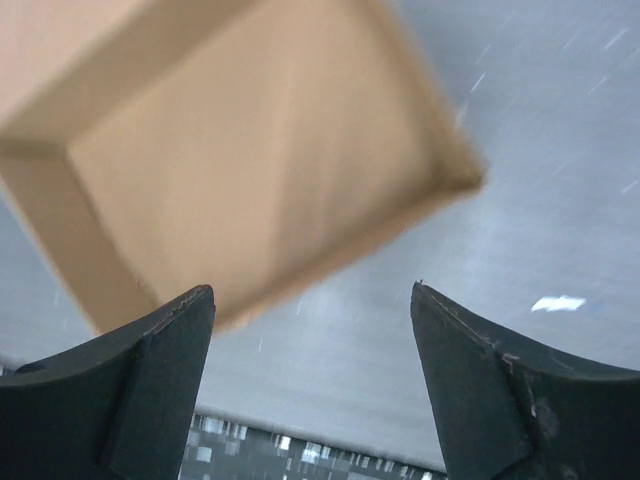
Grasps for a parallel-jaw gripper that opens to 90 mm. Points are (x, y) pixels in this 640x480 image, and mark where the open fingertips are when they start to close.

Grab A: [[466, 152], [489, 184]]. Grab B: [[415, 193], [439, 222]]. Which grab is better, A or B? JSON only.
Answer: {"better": "B", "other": "finger_hits_object"}

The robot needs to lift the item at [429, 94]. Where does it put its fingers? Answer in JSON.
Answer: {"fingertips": [[392, 189], [454, 232]]}

